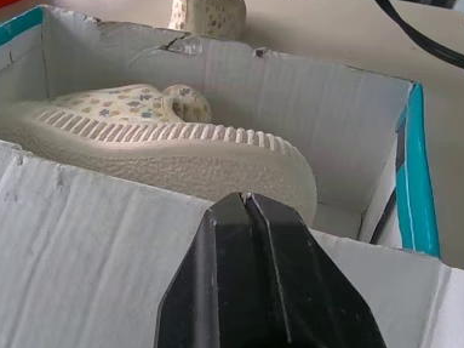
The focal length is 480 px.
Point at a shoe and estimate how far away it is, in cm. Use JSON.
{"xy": [148, 136], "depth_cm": 20.6}
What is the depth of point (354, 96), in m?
0.242
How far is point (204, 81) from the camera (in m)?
0.260
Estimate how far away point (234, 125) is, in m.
0.266
